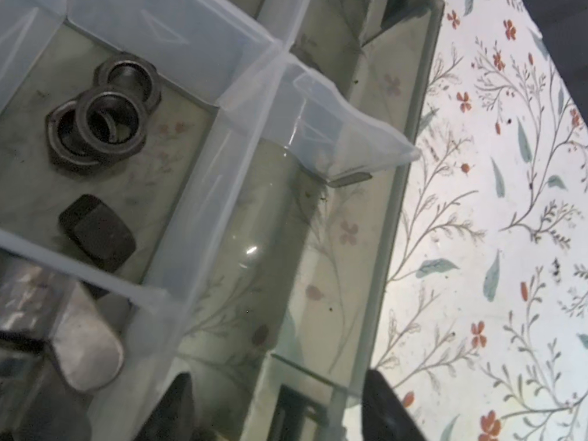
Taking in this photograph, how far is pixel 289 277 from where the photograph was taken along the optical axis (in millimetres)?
174

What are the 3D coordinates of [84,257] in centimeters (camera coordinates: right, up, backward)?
(-7.0, -1.1, -12.9)

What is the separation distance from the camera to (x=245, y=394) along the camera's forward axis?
16.0 cm

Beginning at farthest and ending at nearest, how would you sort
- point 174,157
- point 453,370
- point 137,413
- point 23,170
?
point 453,370 → point 174,157 → point 23,170 → point 137,413

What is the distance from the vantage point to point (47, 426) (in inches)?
3.82

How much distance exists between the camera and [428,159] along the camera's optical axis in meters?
0.230

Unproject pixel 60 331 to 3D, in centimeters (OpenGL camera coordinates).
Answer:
(-5.9, -2.5, -9.9)

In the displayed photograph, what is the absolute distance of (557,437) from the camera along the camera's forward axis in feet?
0.878

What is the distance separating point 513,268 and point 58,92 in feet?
0.876

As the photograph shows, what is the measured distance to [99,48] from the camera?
13.5 centimetres

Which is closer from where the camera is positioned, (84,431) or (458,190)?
(84,431)

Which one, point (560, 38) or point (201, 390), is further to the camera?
point (560, 38)

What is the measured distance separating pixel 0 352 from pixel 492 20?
0.332 m

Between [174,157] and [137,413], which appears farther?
[174,157]

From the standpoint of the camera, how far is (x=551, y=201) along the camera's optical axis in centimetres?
29.7

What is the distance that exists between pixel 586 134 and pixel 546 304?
157mm

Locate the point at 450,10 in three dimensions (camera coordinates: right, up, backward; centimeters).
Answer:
(10.6, 13.4, -25.8)

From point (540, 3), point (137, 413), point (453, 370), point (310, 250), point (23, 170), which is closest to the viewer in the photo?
point (137, 413)

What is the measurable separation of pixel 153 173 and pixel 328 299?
0.093 m

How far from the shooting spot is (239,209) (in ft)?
0.534

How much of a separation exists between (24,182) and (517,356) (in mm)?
272

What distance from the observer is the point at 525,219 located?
276mm

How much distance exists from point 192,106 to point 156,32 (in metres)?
0.037
